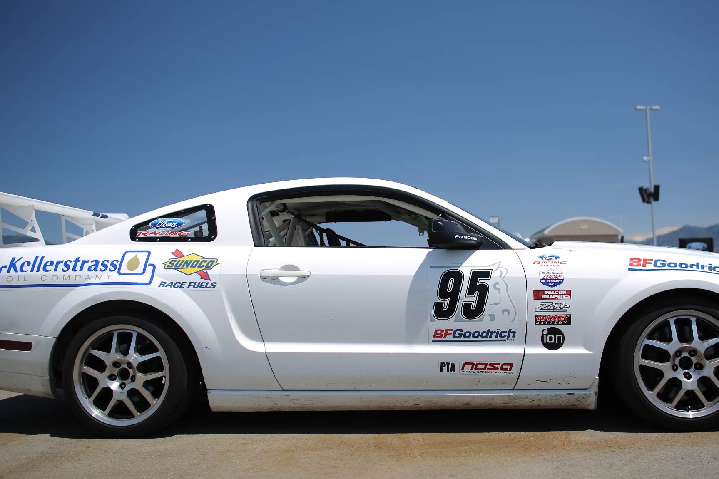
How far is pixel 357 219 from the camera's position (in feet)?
13.1

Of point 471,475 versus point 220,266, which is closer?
point 471,475

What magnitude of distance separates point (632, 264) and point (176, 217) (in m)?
2.70

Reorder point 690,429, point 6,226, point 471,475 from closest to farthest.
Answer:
point 471,475, point 690,429, point 6,226

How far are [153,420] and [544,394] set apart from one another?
2.19 meters

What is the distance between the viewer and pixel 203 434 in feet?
10.4

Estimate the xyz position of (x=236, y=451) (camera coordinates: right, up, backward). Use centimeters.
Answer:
(-63, -110, -280)

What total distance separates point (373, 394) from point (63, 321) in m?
1.83

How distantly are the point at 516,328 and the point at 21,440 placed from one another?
2877 mm

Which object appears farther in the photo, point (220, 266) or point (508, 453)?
point (220, 266)

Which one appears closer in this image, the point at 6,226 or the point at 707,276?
the point at 707,276

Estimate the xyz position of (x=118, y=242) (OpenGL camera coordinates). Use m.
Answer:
(-1.44, -0.02, -3.35)

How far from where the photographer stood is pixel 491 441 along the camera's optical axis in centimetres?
276

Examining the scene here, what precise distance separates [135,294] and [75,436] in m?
0.93

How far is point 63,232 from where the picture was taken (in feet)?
14.2

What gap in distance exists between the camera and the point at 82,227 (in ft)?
14.9

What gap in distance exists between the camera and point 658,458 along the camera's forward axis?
239 centimetres

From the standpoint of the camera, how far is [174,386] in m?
3.08

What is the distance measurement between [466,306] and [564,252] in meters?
0.67

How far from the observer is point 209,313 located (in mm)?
3084

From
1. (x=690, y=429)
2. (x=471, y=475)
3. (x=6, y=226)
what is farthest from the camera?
(x=6, y=226)

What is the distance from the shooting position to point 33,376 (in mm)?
3258

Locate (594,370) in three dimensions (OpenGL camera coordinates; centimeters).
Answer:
(130, -72, -283)
